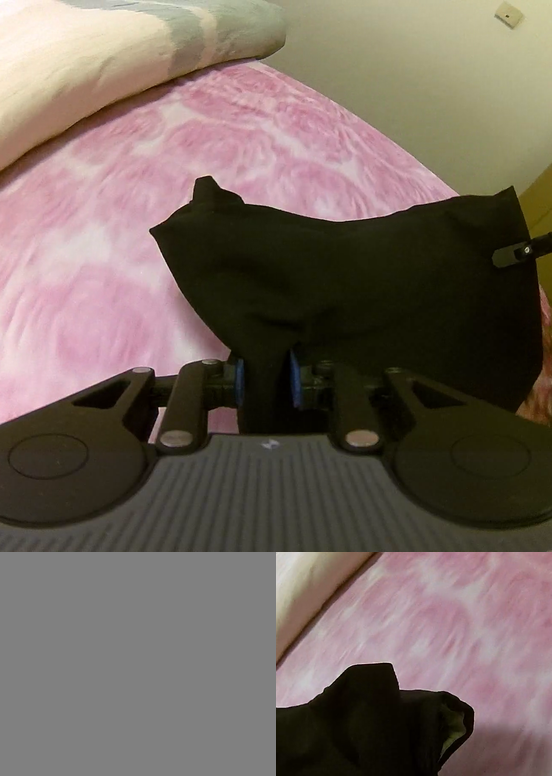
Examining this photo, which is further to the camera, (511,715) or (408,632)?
(408,632)

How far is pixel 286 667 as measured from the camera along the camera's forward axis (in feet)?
1.80

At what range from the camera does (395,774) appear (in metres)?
0.12

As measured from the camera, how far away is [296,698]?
0.46 metres

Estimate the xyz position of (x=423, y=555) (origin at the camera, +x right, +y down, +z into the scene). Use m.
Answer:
(0.017, -0.178, 0.419)

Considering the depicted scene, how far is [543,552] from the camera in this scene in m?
0.28

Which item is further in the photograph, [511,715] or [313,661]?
[313,661]

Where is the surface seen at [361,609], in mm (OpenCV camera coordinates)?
(-89, -95, 458)

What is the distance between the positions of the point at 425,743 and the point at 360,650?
29.0 cm

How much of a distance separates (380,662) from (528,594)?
20.1 cm

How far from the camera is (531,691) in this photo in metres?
0.22

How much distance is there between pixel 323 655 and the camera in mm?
466

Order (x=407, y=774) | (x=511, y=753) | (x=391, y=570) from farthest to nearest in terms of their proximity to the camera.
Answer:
(x=391, y=570) > (x=511, y=753) > (x=407, y=774)

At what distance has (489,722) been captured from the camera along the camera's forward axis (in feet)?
0.74

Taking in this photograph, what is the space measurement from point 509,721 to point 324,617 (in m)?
0.45

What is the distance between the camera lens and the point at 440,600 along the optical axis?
0.34 m

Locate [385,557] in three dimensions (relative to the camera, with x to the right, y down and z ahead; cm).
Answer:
(-5.1, -20.9, 50.0)

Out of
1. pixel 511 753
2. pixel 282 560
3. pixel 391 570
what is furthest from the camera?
pixel 282 560

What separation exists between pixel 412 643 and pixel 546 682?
17.1 cm

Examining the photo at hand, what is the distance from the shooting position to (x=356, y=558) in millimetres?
548

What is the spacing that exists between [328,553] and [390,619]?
25.4cm

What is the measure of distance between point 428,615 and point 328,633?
0.23m

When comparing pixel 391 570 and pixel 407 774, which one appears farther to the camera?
pixel 391 570
